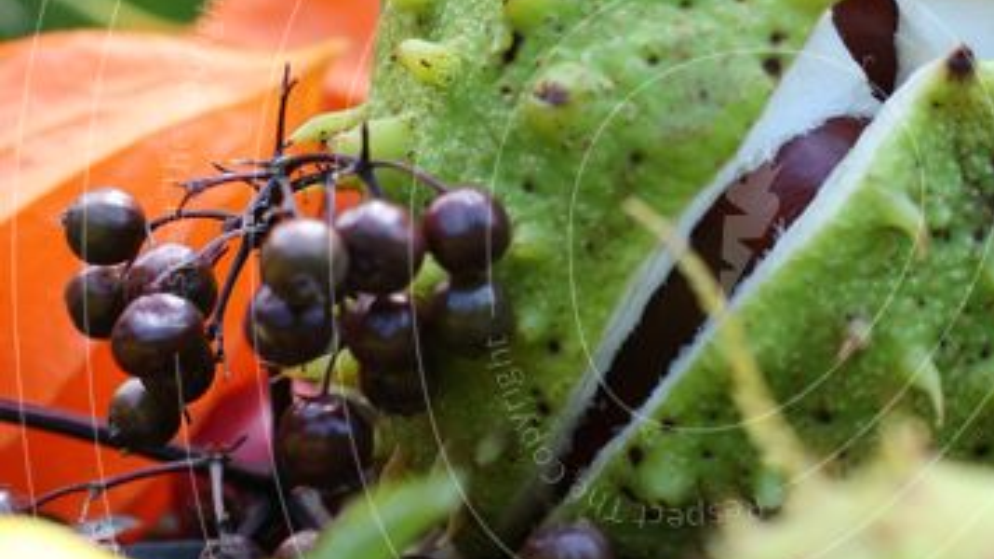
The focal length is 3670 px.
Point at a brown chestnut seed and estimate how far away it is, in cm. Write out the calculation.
Position in the image: (724, 258)
Opposite edges: (570, 462), (836, 118)
Span in the image = √((836 − 570)² + (462 − 118)²) = 435 px
Real span ≈ 2.4 cm
Distance from the camera = focal length × real span ÷ span in the image = 3670 × 2.4 ÷ 435 = 20.2 cm
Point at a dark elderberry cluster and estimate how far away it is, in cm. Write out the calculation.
Position in the image: (291, 300)
Opposite edges: (68, 311), (503, 294)
Span in the image = √((503 − 68)² + (311 − 294)²) = 435 px
Real span ≈ 2.4 cm
Distance from the camera = focal length × real span ÷ span in the image = 3670 × 2.4 ÷ 435 = 20.2 cm
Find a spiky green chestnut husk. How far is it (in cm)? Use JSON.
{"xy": [730, 54], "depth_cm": 20.2}
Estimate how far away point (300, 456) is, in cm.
20.6
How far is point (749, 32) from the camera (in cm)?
20.3
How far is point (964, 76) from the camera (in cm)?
20.1
